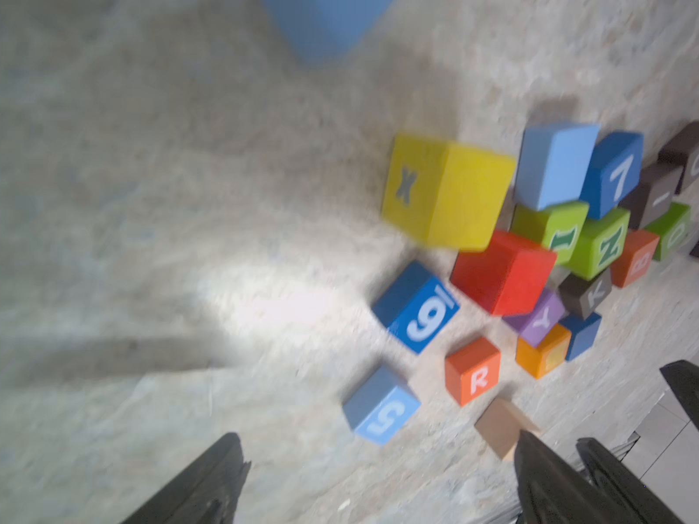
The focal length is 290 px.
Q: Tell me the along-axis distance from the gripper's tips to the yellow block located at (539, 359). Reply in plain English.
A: About 8.4 centimetres.
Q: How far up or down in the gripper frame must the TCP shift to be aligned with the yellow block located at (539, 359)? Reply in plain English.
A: Move the gripper 4.3 centimetres down.
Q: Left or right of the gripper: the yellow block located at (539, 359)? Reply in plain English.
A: I'd say right.
